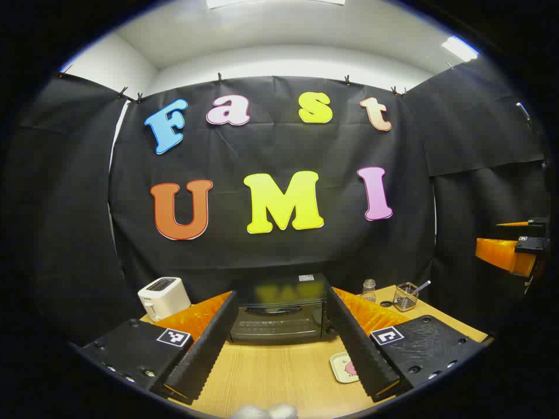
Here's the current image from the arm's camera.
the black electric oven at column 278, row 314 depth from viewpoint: 0.376 metres
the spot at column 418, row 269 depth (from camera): 0.771 metres
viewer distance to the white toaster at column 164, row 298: 0.463 metres
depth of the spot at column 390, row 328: 0.062 metres
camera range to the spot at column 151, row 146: 0.703 metres
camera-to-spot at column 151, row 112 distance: 0.699 metres
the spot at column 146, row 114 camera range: 0.690 metres
